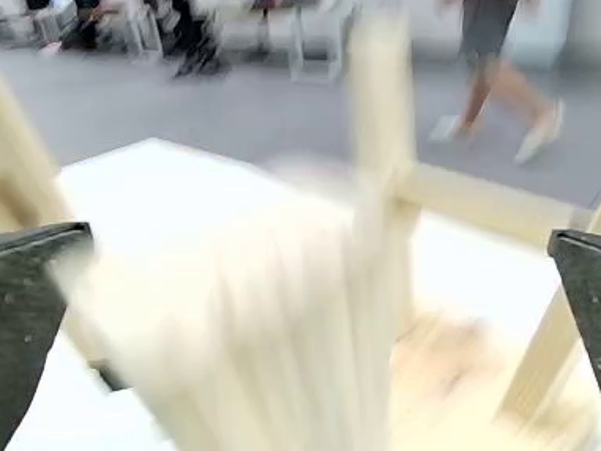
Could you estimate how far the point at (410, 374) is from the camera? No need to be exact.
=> 35 centimeters, roughly.
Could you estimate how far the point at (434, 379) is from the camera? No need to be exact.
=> 34 centimeters, roughly.
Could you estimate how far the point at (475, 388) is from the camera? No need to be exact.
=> 33 centimeters, roughly.
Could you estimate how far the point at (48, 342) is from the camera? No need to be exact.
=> 9 centimeters, roughly.
